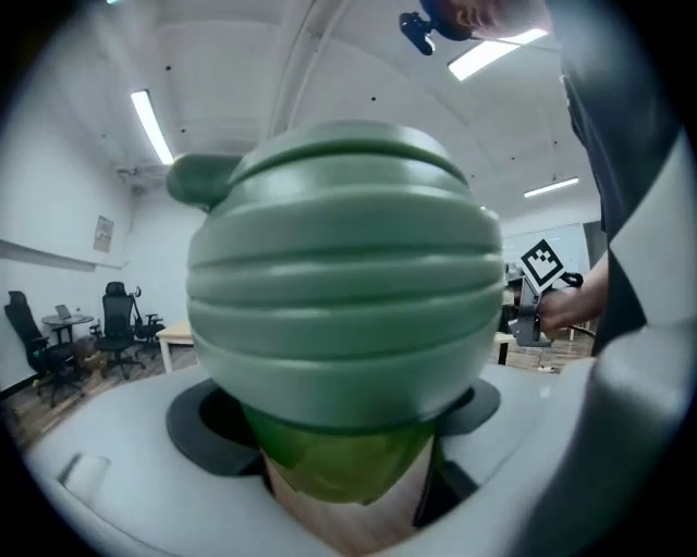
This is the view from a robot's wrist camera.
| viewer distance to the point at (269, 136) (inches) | 74.8 |
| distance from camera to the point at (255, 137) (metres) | 1.958 |
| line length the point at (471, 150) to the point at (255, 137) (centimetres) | 395.4 |
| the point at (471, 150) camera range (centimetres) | 230.5 |
